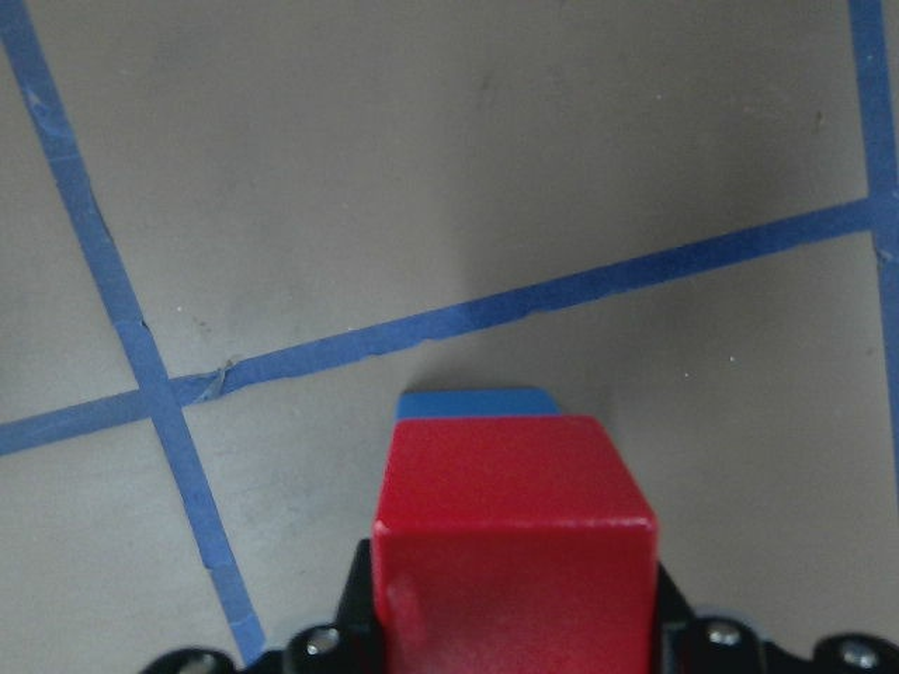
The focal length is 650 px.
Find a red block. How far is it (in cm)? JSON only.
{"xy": [513, 553], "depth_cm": 11.6}
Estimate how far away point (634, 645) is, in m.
0.12
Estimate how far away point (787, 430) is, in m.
0.22
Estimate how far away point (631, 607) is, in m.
0.12
